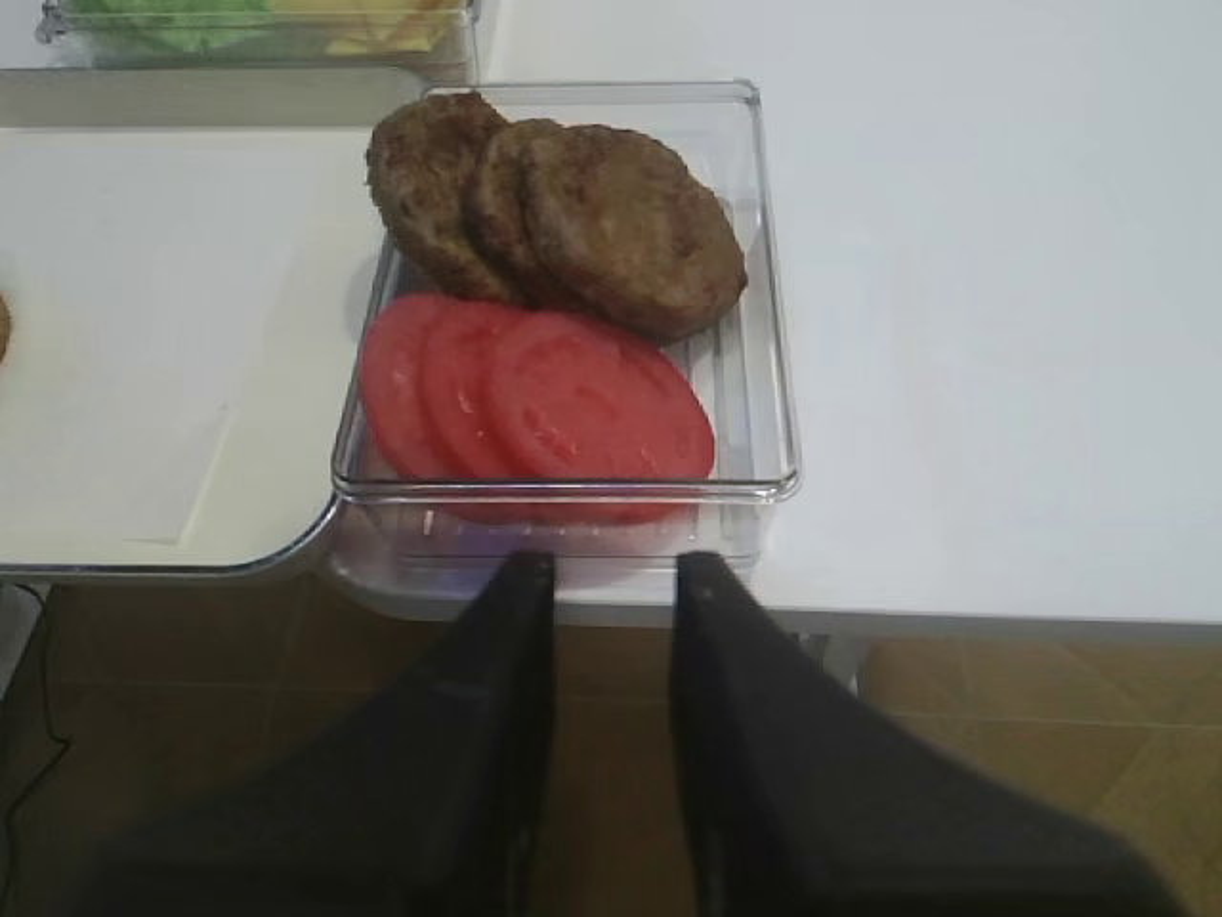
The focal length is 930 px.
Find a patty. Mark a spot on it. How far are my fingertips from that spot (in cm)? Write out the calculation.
Where the fingertips would meet: pixel (615, 687), depth ≈ 11.9 cm
Patty: pixel (631, 234), depth ≈ 32.1 cm
Ahead = object depth - fingertip depth = 32.1 - 11.9 = 20.2 cm
Right of the fingertips ≈ 0.5 cm
Down from the fingertips ≈ -10.0 cm
Total distance = √(ahead² + right² + down²) = √(20.2² + 0.5² + (-10.0)²) = 22.5 cm
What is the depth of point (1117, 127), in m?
0.428
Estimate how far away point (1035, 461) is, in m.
0.324
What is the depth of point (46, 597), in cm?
120.9
